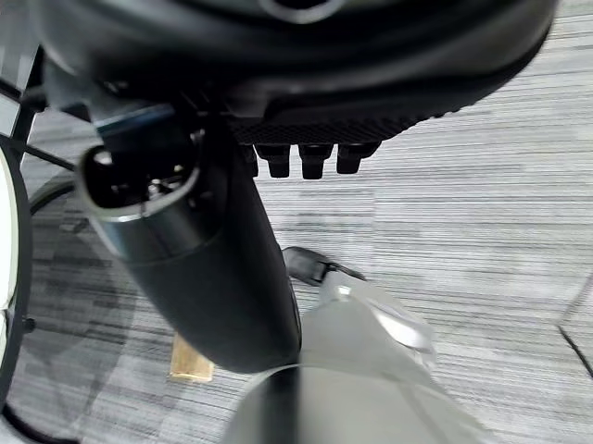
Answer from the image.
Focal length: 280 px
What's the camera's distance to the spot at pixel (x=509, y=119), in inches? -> 24.0 in
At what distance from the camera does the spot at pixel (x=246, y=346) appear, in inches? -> 3.2 in
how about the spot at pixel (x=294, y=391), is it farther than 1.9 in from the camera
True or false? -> true
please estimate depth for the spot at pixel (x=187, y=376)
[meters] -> 0.678 m
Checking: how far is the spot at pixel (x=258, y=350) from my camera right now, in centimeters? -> 8.5 cm
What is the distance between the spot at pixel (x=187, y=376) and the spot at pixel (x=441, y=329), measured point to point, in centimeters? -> 58.8 cm
